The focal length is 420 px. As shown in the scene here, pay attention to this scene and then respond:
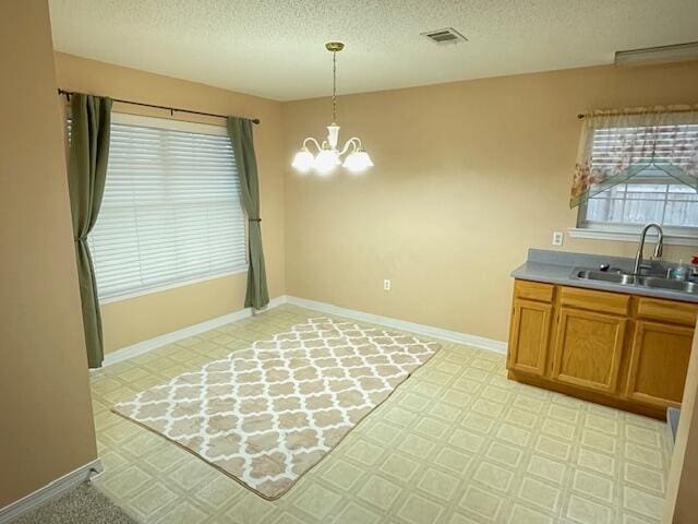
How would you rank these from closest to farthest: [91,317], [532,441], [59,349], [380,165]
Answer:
[59,349]
[532,441]
[91,317]
[380,165]

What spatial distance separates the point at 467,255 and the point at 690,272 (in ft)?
5.55

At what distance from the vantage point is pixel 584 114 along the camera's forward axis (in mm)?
3340

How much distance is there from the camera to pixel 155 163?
384cm

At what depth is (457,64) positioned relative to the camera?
3320 mm

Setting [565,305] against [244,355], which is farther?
[244,355]

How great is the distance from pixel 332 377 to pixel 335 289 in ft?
5.57

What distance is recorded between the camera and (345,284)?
16.4 feet

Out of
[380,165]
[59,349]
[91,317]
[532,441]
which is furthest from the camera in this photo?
[380,165]

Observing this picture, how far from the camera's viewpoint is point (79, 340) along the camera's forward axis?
2.20 m

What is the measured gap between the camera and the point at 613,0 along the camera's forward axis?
2.09 meters

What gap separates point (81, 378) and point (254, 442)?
1.06 meters

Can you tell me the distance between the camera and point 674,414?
1.55 m

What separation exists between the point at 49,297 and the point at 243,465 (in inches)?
53.9

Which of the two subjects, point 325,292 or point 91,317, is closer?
point 91,317

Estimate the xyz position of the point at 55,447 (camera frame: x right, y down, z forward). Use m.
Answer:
(-1.51, 0.95, 2.16)

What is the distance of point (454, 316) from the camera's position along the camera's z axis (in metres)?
4.28

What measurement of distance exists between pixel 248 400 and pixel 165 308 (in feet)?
5.06

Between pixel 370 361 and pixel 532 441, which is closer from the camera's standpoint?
pixel 532 441

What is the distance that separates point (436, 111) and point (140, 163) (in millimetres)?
2770

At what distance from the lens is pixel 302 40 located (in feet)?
9.07

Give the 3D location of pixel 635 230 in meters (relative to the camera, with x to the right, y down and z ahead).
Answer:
(2.25, -0.24, 3.30)

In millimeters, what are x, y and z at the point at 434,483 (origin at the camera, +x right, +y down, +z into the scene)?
(472, 1217, 2316)
